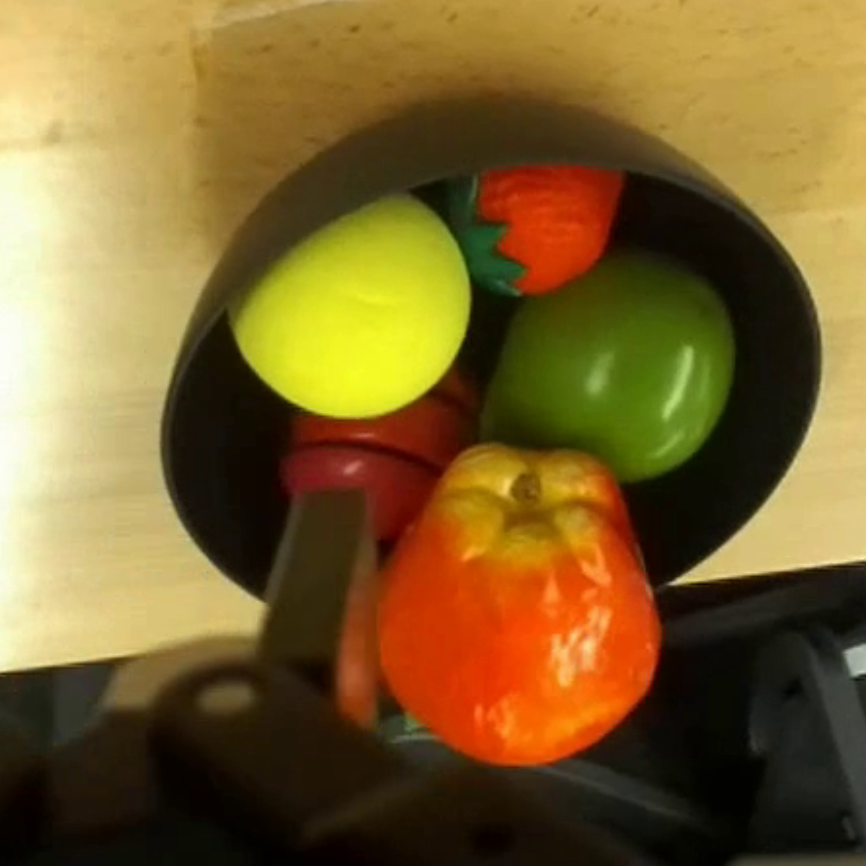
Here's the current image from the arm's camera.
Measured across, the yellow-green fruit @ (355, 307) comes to 57 mm.
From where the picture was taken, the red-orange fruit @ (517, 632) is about 351 mm away.
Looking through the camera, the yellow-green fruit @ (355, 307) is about 340 mm away.
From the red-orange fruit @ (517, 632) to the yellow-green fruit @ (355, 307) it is 88 mm.
